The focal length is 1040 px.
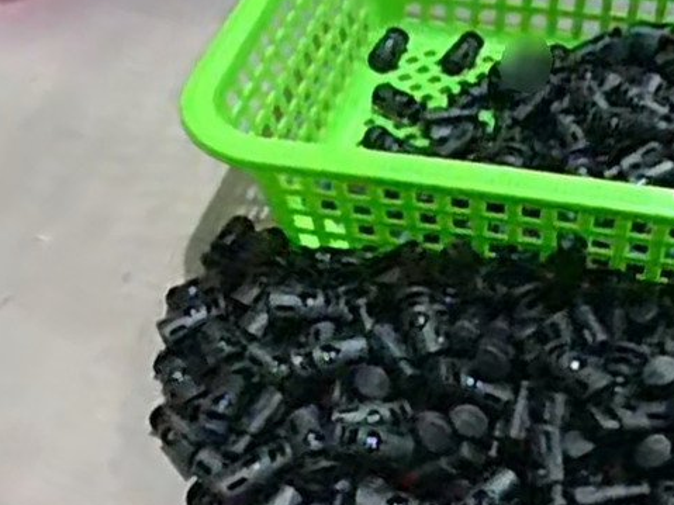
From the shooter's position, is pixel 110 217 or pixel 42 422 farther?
pixel 110 217

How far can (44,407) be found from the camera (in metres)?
0.405

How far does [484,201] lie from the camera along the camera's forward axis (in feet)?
1.248

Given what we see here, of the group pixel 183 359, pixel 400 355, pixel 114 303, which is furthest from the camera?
pixel 114 303

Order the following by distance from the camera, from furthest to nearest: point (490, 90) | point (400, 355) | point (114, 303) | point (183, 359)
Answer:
1. point (490, 90)
2. point (114, 303)
3. point (183, 359)
4. point (400, 355)

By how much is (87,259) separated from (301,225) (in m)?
0.100

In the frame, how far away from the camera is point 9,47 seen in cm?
58.1

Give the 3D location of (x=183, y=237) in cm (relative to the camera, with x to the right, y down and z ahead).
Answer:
(-6.7, -0.7, 46.5)

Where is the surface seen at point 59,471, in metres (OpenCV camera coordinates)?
(-0.100, 0.080, 0.381)

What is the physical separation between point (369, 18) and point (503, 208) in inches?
7.75

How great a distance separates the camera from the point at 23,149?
0.512 m

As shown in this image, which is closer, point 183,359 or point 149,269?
point 183,359

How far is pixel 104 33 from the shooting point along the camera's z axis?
0.582 metres

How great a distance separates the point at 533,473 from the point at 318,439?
7.2 cm

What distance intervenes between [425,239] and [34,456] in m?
0.167

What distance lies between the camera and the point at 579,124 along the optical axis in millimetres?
441

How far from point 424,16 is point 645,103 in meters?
0.150

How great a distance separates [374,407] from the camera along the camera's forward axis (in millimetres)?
343

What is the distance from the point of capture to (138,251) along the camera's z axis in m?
0.461

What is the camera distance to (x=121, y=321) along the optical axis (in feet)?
1.414

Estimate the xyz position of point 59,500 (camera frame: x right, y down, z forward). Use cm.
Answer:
(-9.8, 8.8, 37.2)

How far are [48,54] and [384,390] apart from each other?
0.319m
